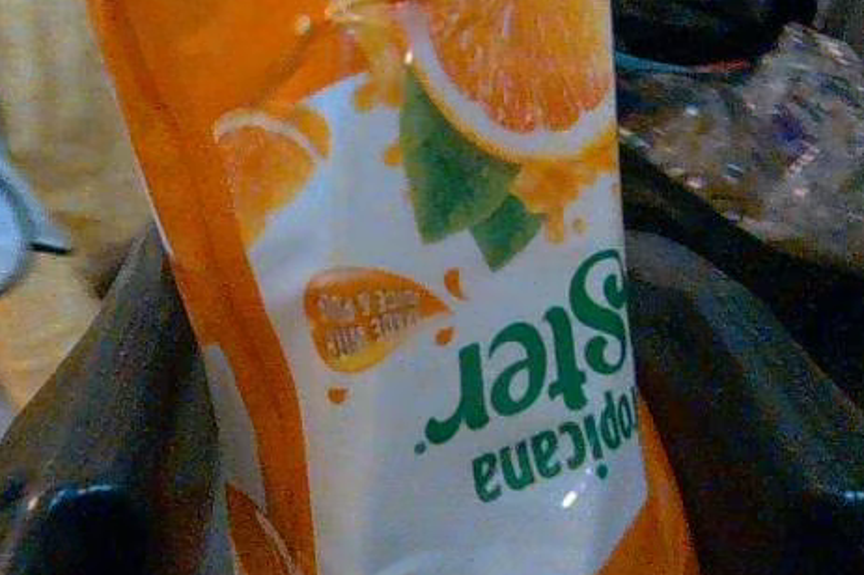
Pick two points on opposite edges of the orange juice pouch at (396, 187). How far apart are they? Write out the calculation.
Real size ≈ 4.0 cm
Endpoints: (157, 213), (617, 165)
Apparent size = √((617 - 157)² + (213 - 165)²) = 462 px
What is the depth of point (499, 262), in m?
0.062
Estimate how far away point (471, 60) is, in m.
0.061
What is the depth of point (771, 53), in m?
0.765
